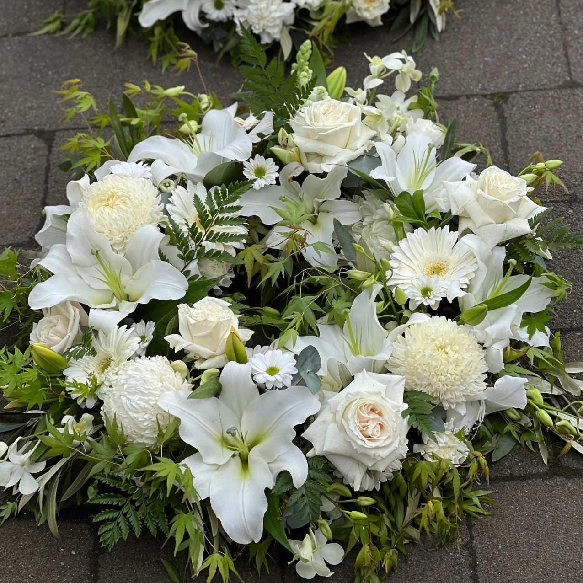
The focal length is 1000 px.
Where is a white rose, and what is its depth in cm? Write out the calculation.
Position in the image: (362, 428)
Endpoints: (344, 480), (387, 374)
Apparent span = √((387 - 344)² + (480 - 374)²) = 114 px
Physical span ≈ 10.9 cm
Depth = focal length × physical span / apparent span = 1000 × 10.9 / 114 = 95.6 cm
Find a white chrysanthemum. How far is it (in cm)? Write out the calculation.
Position in the image: (440, 361)
Endpoints: (396, 338), (485, 385)
Apparent span = √((485 - 396)² + (385 - 338)²) = 101 px
Physical span ≈ 10.0 cm
Depth = focal length × physical span / apparent span = 1000 × 10.0 / 101 = 99.0 cm
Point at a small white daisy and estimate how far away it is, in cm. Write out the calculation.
Position in the image: (273, 368)
Endpoints: (251, 368), (296, 369)
Apparent span = √((296 - 251)² + (369 - 368)²) = 45 px
Physical span ≈ 4.4 cm
Depth = focal length × physical span / apparent span = 1000 × 4.4 / 45 = 97.8 cm
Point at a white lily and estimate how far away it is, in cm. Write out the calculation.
Position in the image: (242, 445)
Endpoints: (242, 365), (242, 543)
Apparent span = 543 - 365 = 178 px
Physical span ≈ 17.2 cm
Depth = focal length × physical span / apparent span = 1000 × 17.2 / 178 = 96.6 cm
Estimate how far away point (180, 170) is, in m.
1.123
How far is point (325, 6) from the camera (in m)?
1.435
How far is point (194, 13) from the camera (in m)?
1.467
